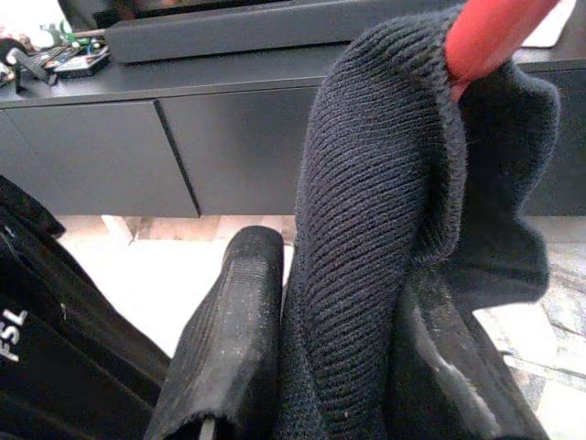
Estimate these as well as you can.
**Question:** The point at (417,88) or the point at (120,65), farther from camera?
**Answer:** point at (120,65)

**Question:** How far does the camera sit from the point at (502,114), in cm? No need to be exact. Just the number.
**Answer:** 8

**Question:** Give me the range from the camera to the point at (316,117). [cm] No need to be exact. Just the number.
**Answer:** 7

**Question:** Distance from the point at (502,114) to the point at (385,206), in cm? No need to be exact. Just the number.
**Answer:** 4

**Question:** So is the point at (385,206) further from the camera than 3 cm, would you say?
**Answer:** Yes.

